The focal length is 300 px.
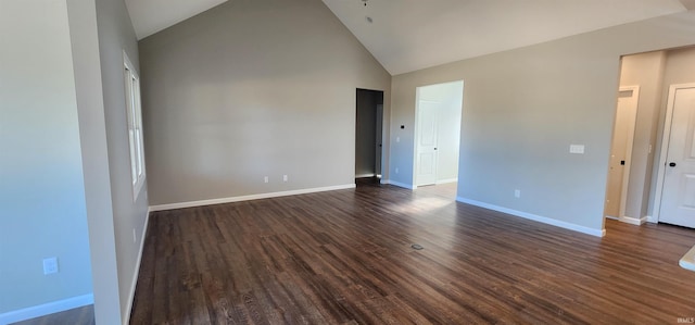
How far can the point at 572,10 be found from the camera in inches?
140

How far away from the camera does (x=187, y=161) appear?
4910mm

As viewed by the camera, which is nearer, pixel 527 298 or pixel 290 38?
pixel 527 298

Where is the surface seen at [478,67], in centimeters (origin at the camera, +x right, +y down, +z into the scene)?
(225, -162, 511)

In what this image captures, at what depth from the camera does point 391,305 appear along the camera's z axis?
2293 millimetres

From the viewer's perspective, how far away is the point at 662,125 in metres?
4.28

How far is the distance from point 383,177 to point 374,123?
1754 millimetres

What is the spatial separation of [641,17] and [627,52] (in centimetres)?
37

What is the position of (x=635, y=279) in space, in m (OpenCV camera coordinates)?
(2.65, 1.08, 2.73)

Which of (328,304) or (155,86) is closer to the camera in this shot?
(328,304)

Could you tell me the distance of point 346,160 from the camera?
6672 millimetres

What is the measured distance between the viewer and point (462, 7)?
422 cm

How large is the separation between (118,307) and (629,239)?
17.5 ft

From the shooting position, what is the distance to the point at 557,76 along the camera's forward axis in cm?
414

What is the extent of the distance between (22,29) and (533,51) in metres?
5.46

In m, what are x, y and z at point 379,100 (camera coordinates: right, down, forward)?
(0.88, -1.70, 8.18)

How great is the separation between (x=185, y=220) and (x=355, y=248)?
2641 mm

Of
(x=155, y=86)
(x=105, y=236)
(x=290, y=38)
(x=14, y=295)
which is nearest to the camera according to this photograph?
(x=105, y=236)

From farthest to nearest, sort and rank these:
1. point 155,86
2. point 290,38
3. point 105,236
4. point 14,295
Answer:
point 290,38
point 155,86
point 14,295
point 105,236

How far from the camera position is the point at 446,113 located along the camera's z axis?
24.3ft

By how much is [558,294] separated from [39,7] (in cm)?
434

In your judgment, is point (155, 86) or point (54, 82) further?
point (155, 86)

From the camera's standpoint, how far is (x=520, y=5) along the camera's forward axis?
3773 millimetres
